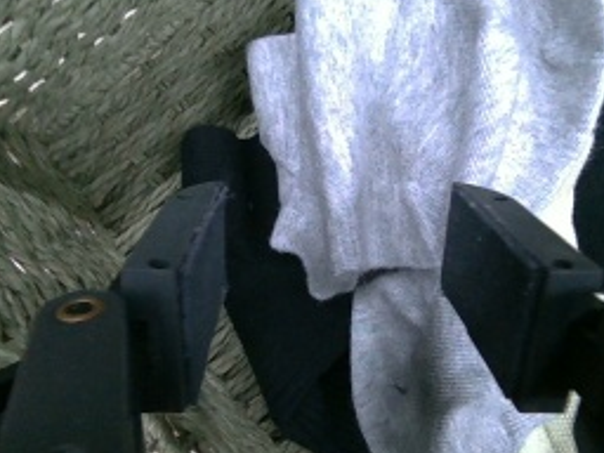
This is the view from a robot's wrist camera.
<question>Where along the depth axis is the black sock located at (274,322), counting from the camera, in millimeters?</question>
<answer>Somewhere near 157 mm.</answer>
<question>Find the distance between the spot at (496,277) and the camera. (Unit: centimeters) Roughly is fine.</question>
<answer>That's 9 cm.</answer>
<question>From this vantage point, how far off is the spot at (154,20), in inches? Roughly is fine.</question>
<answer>The camera is 7 in from the spot at (154,20).</answer>
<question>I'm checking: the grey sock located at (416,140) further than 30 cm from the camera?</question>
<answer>No.</answer>
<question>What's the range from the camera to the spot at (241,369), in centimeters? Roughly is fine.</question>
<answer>19 cm.</answer>
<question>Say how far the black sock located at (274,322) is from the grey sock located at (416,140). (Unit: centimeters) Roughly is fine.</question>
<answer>Best guess: 7 cm.</answer>
